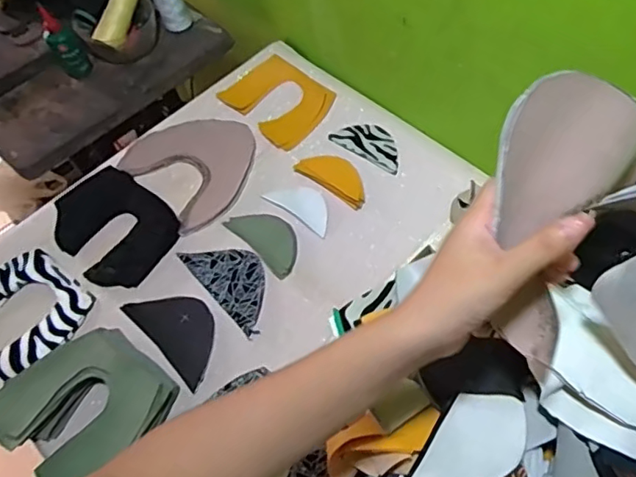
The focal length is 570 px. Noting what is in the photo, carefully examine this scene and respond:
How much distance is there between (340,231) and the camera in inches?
28.89

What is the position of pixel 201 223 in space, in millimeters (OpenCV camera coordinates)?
(-150, -20, 770)

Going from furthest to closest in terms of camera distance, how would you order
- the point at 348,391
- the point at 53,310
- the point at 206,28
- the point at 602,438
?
1. the point at 206,28
2. the point at 53,310
3. the point at 602,438
4. the point at 348,391

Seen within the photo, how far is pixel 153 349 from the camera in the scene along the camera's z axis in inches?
28.75

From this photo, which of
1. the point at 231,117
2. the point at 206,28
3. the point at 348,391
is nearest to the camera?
the point at 348,391

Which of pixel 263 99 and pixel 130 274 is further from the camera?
pixel 263 99

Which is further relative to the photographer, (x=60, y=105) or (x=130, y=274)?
(x=60, y=105)

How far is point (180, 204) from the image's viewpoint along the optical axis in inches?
30.87

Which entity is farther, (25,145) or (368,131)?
(25,145)

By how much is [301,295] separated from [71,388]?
10.39 inches

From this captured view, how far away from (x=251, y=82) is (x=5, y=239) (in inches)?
15.33

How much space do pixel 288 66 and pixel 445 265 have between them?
62.2 centimetres

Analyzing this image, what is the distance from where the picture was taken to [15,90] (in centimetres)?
94.0

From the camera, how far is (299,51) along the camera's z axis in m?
0.927

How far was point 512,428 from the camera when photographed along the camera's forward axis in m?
0.422

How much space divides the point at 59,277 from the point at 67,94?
0.319 metres

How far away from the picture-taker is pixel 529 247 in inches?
11.89

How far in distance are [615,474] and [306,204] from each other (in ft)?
1.592

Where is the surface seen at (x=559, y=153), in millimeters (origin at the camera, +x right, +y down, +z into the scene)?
(145, -51, 323)

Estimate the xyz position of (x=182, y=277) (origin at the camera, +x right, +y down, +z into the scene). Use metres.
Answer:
(-0.167, 0.049, 0.744)

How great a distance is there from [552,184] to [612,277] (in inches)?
2.95

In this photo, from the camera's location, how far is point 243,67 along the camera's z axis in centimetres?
89.5

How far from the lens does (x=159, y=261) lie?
0.751 meters
